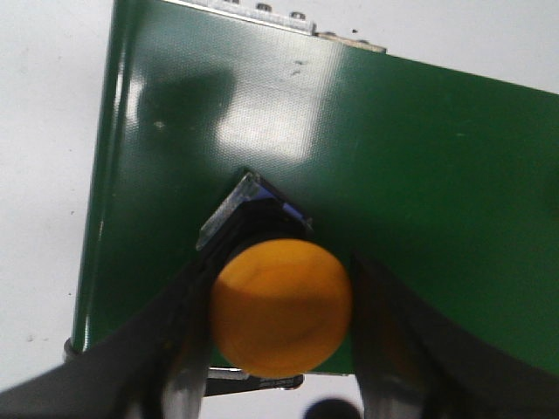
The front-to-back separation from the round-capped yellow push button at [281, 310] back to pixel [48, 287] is 13.2 centimetres.
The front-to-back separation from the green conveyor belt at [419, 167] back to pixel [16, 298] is 4.4 centimetres.
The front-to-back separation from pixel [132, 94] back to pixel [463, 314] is 4.5 centimetres.
